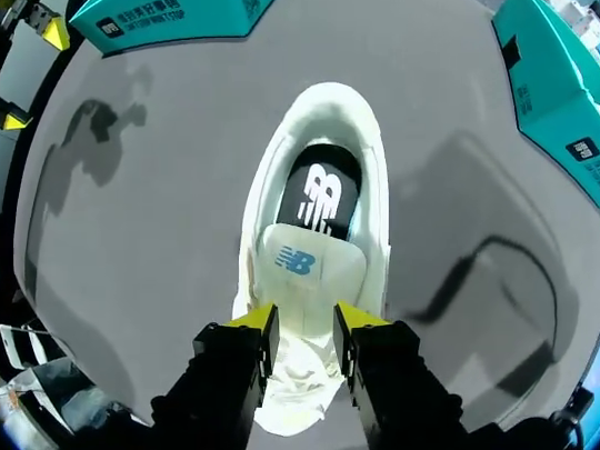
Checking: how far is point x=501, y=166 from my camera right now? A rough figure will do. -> approximately 8 inches
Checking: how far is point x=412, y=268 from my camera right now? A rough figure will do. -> approximately 8 inches
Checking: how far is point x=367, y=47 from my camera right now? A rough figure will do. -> approximately 9 inches
